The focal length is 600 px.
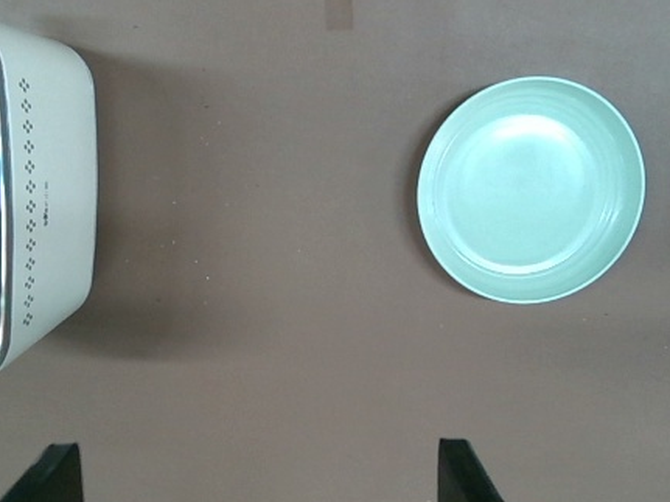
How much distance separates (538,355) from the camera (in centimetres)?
58.6

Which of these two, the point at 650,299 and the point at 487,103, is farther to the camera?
the point at 650,299

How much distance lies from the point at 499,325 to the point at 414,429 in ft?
0.429

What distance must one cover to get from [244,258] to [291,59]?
0.183 metres

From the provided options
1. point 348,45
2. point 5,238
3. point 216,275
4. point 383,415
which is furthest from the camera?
point 383,415

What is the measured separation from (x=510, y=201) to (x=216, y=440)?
0.359 m

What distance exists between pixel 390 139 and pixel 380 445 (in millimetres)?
295

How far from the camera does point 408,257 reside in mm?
560

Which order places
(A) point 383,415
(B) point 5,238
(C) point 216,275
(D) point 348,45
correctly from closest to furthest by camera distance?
(B) point 5,238 < (D) point 348,45 < (C) point 216,275 < (A) point 383,415

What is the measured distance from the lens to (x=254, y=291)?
559 mm

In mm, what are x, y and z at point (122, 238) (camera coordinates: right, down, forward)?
(-196, -11, 543)

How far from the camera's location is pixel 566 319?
0.580 meters

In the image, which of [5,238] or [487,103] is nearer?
[5,238]

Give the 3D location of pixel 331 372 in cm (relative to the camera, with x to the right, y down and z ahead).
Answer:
(-0.4, 11.5, 58.0)

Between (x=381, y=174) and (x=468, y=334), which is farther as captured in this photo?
(x=468, y=334)

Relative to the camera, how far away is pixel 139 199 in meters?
0.536

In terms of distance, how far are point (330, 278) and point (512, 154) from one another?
19.7 centimetres

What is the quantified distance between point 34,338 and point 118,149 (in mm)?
184

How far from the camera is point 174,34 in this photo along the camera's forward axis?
509mm

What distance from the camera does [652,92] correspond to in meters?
0.541

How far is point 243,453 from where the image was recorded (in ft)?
1.943

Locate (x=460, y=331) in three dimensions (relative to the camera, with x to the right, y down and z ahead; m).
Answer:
(0.118, 0.076, 0.577)

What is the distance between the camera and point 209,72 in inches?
20.36
